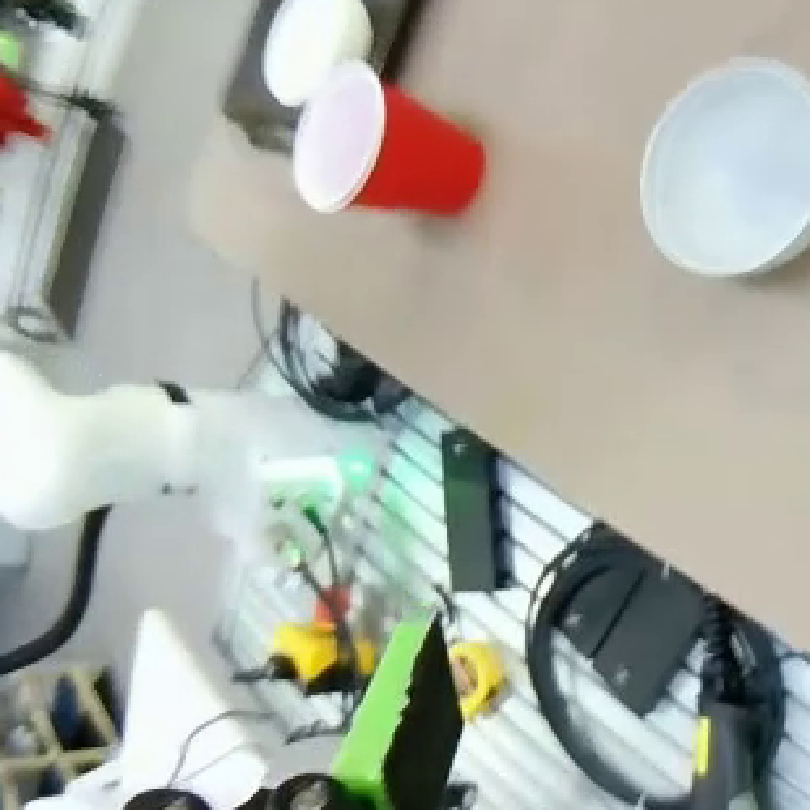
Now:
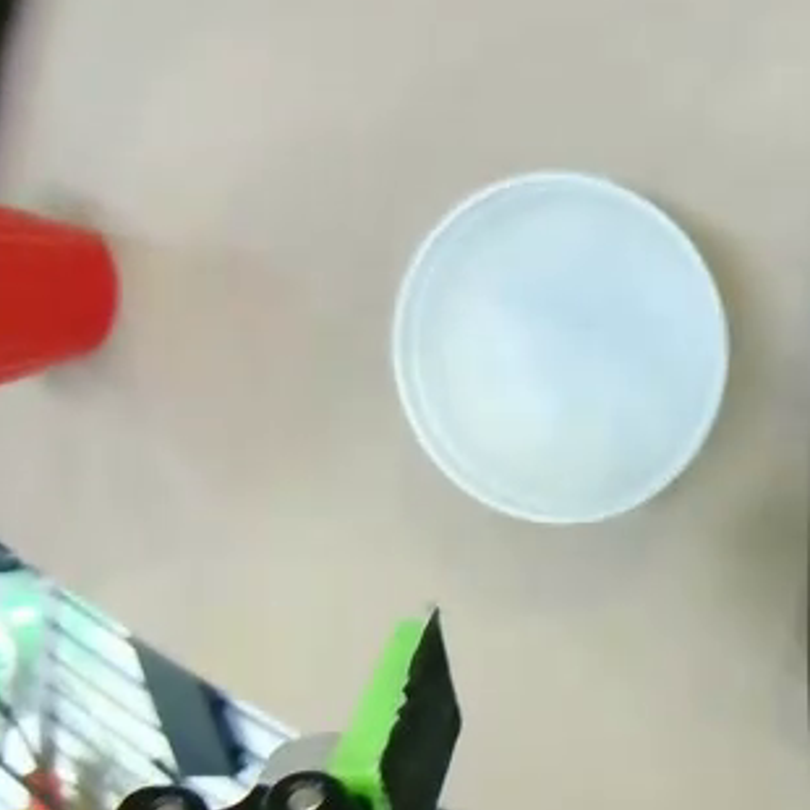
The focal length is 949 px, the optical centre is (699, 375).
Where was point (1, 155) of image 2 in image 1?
[412, 80]
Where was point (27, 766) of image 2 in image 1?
[325, 581]
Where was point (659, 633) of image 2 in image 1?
[794, 393]
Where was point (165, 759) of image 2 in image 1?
[444, 583]
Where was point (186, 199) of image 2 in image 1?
[537, 111]
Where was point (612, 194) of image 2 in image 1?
[779, 77]
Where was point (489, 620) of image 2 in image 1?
[685, 384]
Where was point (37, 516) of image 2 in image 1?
[393, 329]
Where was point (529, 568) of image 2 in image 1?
[717, 345]
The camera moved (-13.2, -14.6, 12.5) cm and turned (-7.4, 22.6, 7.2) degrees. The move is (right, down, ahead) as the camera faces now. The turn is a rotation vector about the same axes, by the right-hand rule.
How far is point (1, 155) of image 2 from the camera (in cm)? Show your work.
Match in image 1: (412, 80)
Lens distortion: too large to triangulate
Depth ≈ 40.6 cm
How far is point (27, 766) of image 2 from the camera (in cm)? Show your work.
Match in image 1: (325, 581)
Lens distortion: too large to triangulate
Depth ≈ 58.0 cm
